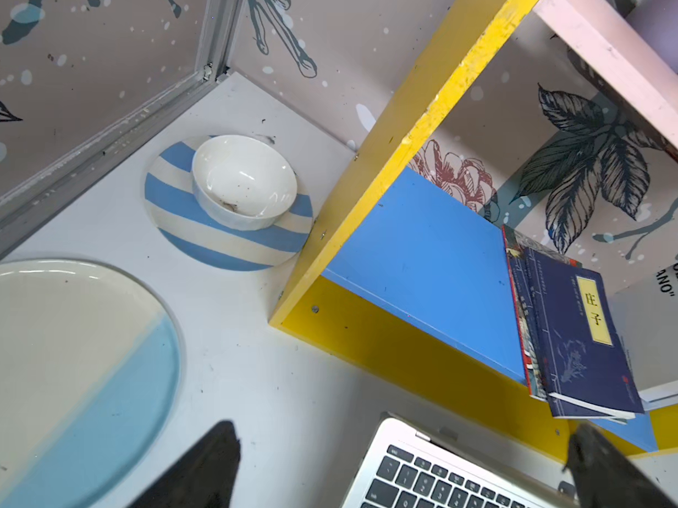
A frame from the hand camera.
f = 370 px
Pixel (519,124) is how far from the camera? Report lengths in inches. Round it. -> 23 inches
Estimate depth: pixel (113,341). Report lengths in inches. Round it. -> 16 inches
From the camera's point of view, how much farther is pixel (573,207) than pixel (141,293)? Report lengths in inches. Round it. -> 10 inches
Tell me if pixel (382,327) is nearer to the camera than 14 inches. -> no
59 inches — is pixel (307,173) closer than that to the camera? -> yes
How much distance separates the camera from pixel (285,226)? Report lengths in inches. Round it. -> 21 inches
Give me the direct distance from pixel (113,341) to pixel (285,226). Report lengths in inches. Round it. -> 9 inches
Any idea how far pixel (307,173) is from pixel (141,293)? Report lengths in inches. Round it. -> 11 inches
